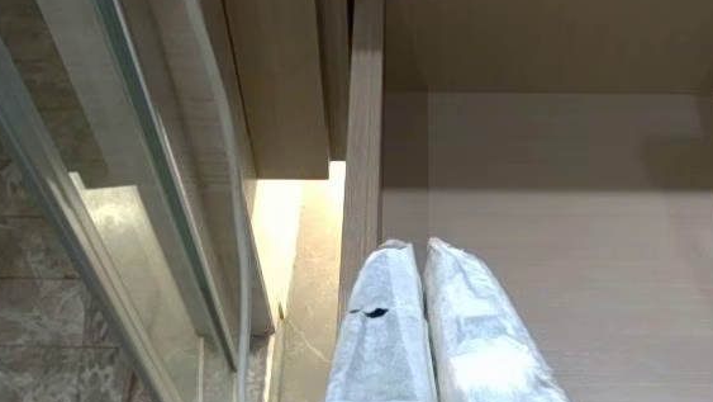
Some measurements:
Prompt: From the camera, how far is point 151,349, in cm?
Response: About 43.5 cm

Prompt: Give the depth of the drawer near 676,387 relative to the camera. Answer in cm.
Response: About 47.3 cm

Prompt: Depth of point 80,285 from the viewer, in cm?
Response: About 76.3 cm

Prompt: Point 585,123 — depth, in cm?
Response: About 59.2 cm

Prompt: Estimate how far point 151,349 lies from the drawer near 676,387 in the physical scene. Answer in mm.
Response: About 303 mm

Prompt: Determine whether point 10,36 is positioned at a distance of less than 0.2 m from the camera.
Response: No

